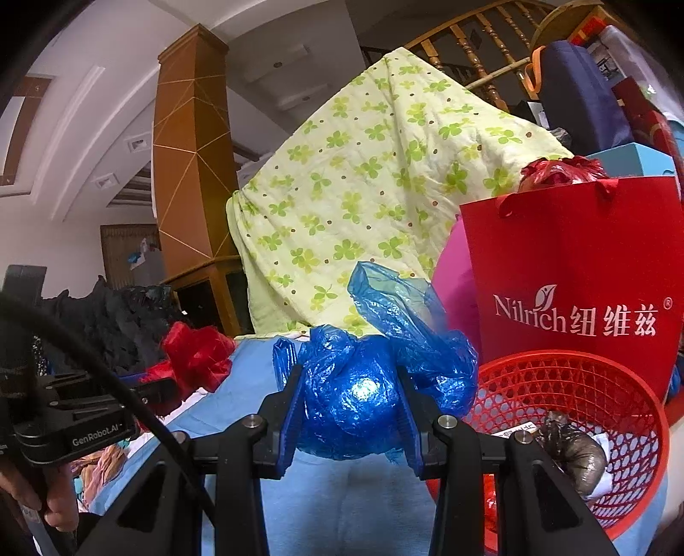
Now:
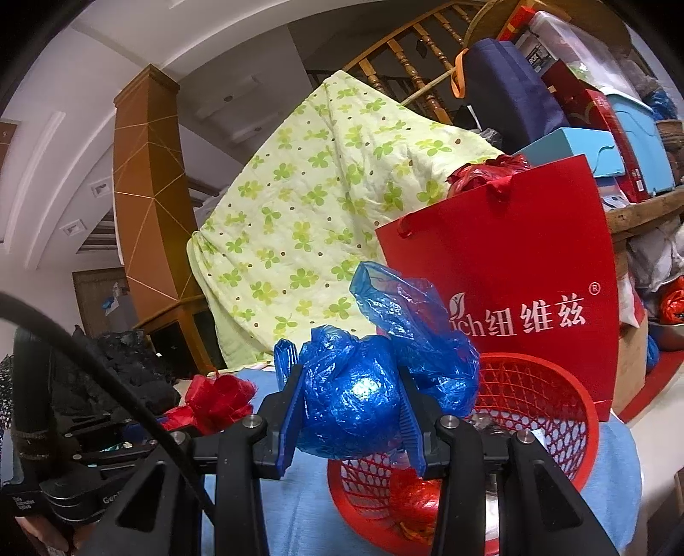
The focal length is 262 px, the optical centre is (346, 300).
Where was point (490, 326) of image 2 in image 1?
[573, 323]
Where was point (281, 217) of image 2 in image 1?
[331, 185]
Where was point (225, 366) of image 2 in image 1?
[253, 331]
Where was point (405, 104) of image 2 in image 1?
[469, 89]
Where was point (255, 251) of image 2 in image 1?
[299, 216]
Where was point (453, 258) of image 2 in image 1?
[553, 247]
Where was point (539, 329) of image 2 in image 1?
[616, 334]
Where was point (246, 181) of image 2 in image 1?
[297, 145]
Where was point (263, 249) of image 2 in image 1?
[309, 215]
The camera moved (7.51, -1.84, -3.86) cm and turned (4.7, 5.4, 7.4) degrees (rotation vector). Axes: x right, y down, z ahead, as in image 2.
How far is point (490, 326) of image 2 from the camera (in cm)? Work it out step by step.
Same point in image 1: (573, 323)
Lens distortion: too large to triangulate
Depth by eye ≈ 28.3 cm
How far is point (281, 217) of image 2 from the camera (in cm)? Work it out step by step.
Same point in image 1: (331, 185)
Lens distortion: too large to triangulate
Depth by eye ≈ 119.4 cm
